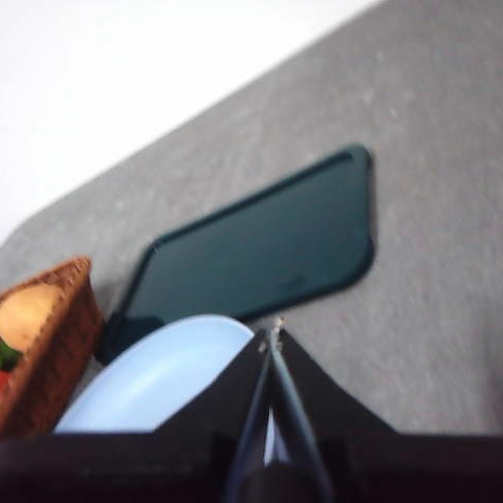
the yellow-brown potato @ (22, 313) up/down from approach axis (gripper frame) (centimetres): down: 13.3
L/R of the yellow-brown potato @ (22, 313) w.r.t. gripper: left
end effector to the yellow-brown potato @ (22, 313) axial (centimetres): 26.9
